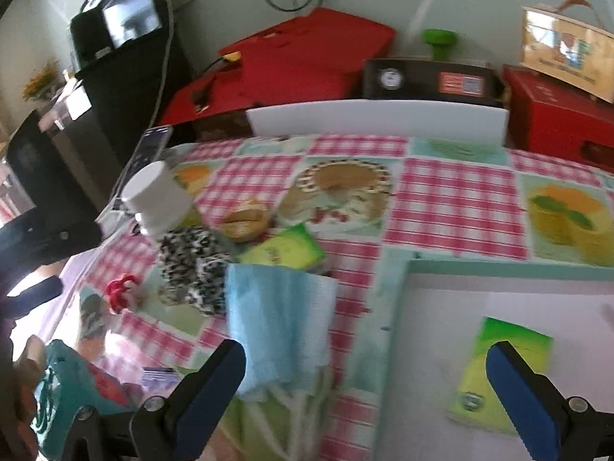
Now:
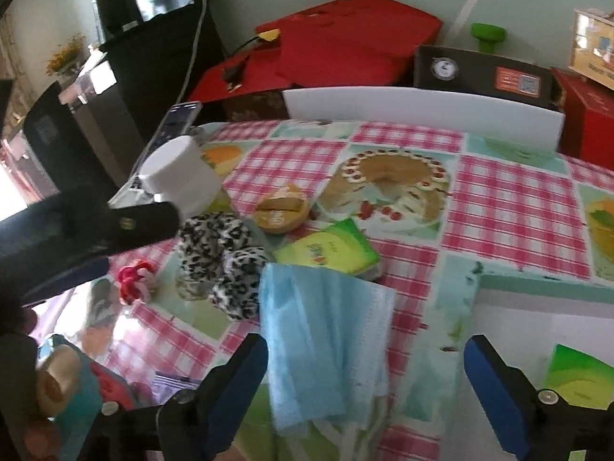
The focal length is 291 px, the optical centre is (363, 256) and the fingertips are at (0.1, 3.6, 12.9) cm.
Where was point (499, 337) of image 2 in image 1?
[432, 316]
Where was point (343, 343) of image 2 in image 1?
[292, 325]
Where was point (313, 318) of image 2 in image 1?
[267, 306]
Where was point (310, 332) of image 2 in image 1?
[265, 317]
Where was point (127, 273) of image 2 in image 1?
[115, 286]
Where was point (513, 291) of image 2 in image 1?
[445, 273]
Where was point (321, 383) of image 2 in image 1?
[274, 358]
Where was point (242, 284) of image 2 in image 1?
[213, 286]
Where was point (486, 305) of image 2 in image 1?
[418, 288]
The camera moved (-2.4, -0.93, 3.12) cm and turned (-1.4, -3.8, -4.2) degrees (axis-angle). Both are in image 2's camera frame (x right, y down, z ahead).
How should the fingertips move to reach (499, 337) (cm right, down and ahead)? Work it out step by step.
In image 1: (432, 316)
Lens distortion: too large to triangulate
Depth by eye ≈ 15.8 cm
Right of the camera ≈ 8.3 cm
Down from the camera ≈ 4.9 cm
From the fingertips = (right, down, depth) − fingertips = (8.3, 4.9, 15.8) − (0.1, 3.6, 12.9) = (8.2, 1.3, 2.9) cm
Is that point where the fingertips would close? no
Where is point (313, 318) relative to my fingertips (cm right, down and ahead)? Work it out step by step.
In image 1: (267, 306)
Lens distortion: too large to triangulate
Depth by eye ≈ 13.4 cm
Right of the camera = (x − centre x) × depth ÷ focal length = (313 − 363) × 13.4 ÷ 291 = -2.3 cm
Down from the camera = (y − centre y) × depth ÷ focal length = (318 − 256) × 13.4 ÷ 291 = 2.9 cm
From the fingertips = (right, down, depth) − fingertips = (-2.3, 2.9, 13.4) − (0.1, 3.6, 12.9) = (-2.4, -0.7, 0.5) cm
Is that point where the fingertips would close? maybe
